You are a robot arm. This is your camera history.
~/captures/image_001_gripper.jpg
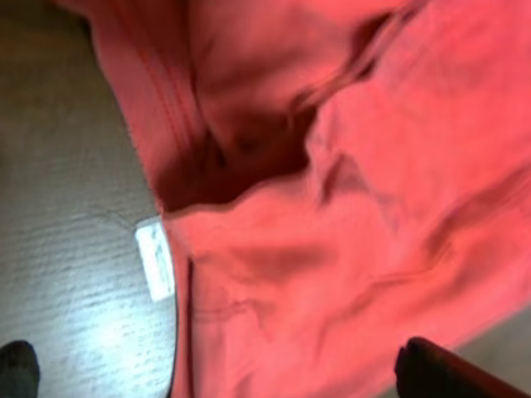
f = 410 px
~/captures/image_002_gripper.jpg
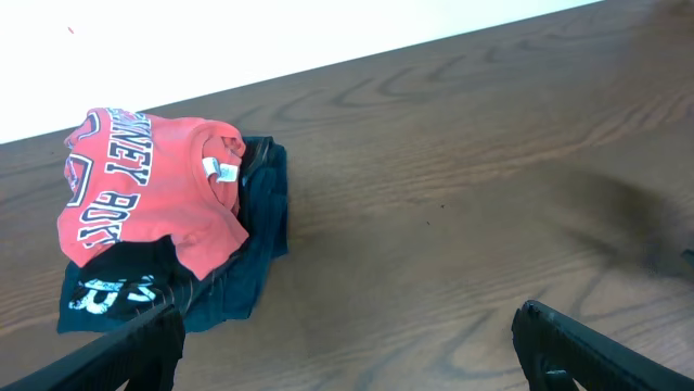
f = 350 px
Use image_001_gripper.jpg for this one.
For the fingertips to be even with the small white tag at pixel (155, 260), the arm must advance 69 millimetres.
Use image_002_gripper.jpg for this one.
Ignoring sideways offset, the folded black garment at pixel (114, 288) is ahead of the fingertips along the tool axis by 250 millimetres.
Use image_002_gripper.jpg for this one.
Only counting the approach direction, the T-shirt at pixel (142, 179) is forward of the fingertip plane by 301 millimetres.
